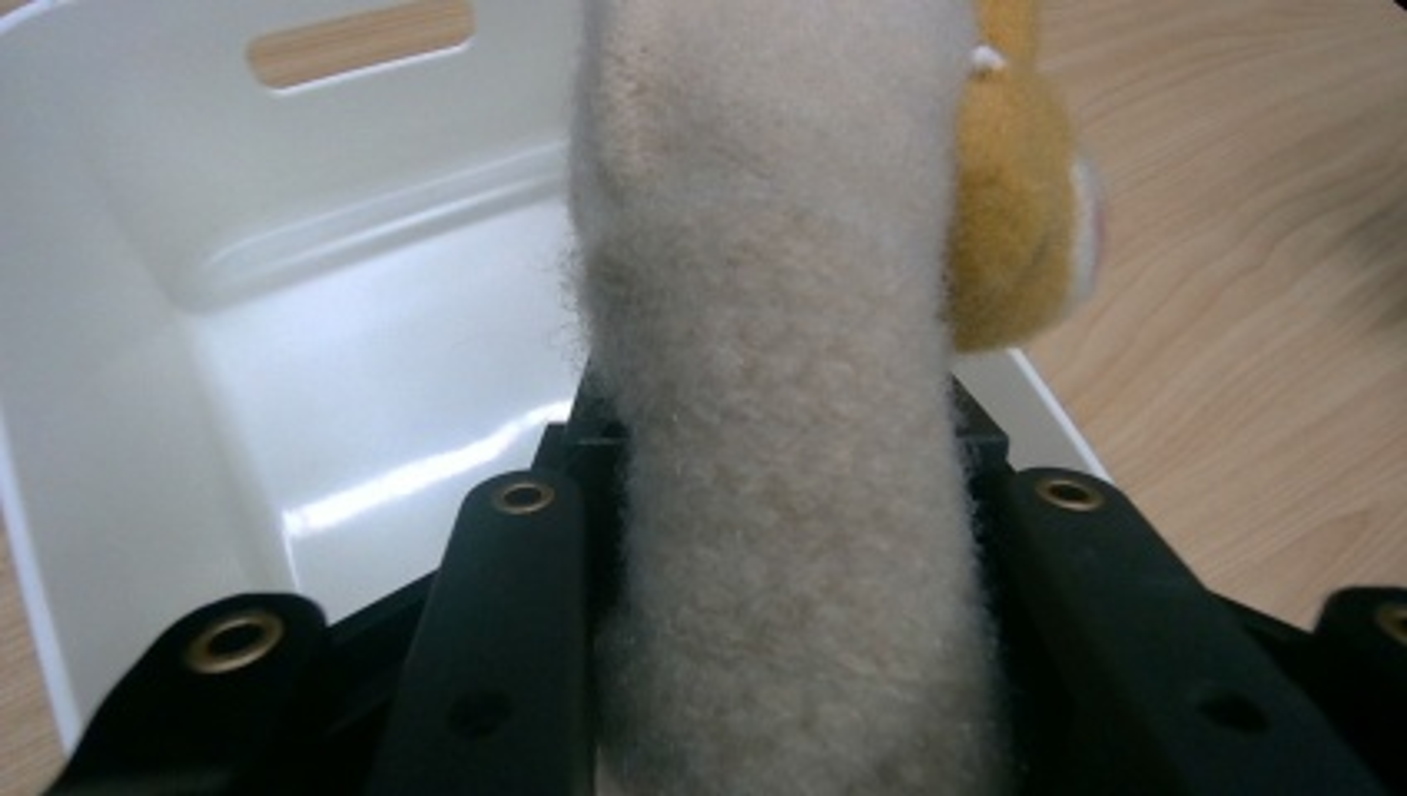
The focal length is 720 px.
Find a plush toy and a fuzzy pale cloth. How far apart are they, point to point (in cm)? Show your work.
Plush toy: pixel (1023, 243), depth ≈ 9.2 cm
Fuzzy pale cloth: pixel (798, 668), depth ≈ 6.3 cm
Gap across the image ≈ 5.5 cm
Depth gap = 9.2 − 6.3 = 2.9 cm
Straight-line distance = √(gap across the image² + depth gap²) = √(5.5² + 2.9²) = 6.2 cm
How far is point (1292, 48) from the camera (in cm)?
45.7
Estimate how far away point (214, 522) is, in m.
0.21
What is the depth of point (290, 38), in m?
0.30
